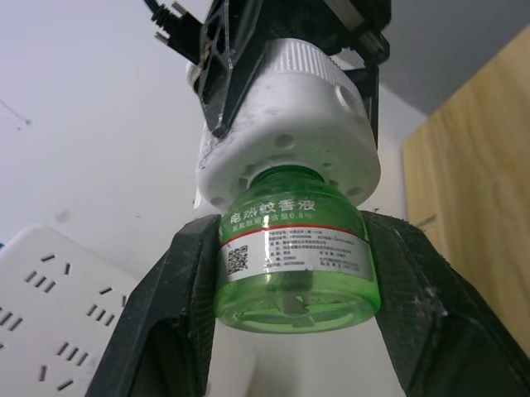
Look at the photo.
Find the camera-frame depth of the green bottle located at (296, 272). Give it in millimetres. 68 millimetres
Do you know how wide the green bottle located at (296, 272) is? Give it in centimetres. 3.6 centimetres
